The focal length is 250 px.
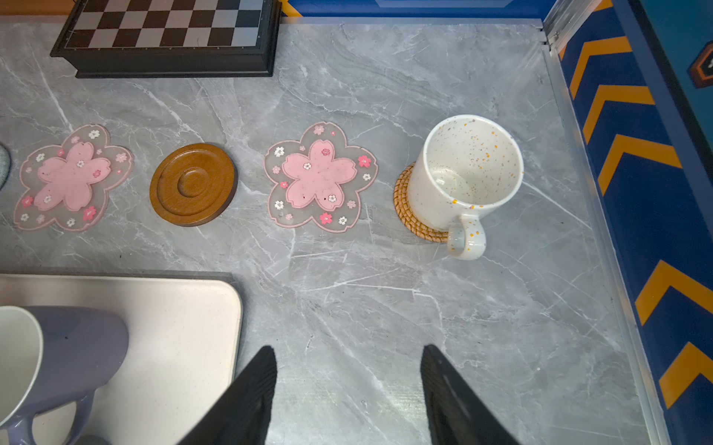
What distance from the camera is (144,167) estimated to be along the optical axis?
0.35 meters

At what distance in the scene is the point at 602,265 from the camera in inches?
11.56

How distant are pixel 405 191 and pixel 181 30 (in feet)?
1.31

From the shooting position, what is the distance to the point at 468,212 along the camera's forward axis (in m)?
0.22

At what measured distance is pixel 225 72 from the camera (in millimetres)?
389

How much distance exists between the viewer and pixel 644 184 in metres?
0.32

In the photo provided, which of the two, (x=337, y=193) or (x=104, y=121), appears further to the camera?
(x=104, y=121)

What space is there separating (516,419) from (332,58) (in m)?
0.49

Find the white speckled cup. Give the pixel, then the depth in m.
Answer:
[467, 173], 0.303 m

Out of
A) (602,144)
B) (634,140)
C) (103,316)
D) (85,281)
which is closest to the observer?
(103,316)

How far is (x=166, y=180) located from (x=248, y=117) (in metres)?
0.14

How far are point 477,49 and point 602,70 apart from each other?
181 mm

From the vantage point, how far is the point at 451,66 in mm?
392

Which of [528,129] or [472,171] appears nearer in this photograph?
[472,171]

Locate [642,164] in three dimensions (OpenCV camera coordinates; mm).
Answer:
(376, -61, 319)

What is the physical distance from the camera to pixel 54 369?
0.20 m

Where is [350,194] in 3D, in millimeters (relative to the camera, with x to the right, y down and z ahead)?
(3, -26, 327)

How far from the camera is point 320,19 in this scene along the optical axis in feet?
1.42
